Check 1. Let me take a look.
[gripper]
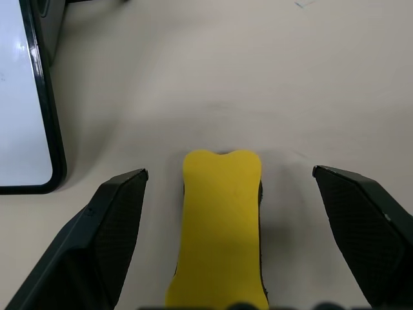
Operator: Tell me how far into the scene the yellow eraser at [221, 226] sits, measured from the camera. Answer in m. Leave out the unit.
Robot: 0.096
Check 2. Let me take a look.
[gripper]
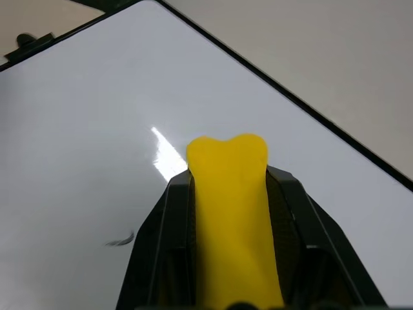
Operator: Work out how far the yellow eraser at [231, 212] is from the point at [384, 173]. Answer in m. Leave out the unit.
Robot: 0.076
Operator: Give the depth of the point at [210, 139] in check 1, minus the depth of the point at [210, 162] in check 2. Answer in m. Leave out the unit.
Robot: 0.031
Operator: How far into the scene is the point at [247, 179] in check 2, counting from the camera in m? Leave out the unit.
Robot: 0.093
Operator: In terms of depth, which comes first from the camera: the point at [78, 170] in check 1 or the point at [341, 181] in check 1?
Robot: point at [341, 181] in check 1
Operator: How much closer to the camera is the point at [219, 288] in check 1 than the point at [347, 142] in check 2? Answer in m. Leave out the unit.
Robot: 0.036
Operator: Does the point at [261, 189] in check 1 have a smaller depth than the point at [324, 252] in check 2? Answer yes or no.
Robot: no
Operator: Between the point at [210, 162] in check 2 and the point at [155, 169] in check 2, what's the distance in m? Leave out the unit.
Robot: 0.036
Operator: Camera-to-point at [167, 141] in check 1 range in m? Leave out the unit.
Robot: 0.128
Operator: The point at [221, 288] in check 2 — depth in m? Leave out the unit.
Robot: 0.078
